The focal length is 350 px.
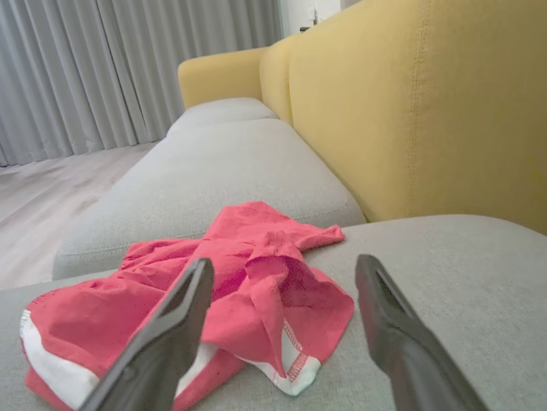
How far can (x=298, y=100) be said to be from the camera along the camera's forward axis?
1375 millimetres

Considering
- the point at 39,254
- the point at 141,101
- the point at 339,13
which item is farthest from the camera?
the point at 141,101

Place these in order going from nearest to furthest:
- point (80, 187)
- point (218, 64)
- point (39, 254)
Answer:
point (39, 254), point (80, 187), point (218, 64)

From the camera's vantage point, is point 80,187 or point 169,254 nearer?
point 169,254

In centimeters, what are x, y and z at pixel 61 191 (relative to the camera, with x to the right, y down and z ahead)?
(-136.8, -9.1, 230.8)

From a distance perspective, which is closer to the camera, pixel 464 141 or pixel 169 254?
pixel 169 254

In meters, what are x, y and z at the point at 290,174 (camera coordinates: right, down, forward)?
(0.035, -0.063, 0.748)

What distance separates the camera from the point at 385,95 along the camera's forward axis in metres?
0.58

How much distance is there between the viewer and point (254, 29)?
3396 millimetres

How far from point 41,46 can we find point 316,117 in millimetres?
3270

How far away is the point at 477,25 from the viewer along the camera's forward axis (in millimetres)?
488

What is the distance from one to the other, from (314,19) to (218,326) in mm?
2294

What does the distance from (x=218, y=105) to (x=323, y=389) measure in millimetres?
2242

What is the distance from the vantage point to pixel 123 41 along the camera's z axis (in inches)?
130.20

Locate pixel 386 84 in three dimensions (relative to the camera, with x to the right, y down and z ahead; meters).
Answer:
(0.180, -0.190, 0.577)

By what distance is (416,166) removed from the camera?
565 mm

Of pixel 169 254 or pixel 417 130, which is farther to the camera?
pixel 417 130

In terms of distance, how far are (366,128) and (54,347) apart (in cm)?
60.5

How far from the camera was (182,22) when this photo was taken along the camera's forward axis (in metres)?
3.32

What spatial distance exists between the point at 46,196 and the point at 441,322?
2.50 meters

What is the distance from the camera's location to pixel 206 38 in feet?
11.09

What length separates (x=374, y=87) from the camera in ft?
2.03

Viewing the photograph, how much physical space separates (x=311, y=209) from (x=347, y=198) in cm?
8.7
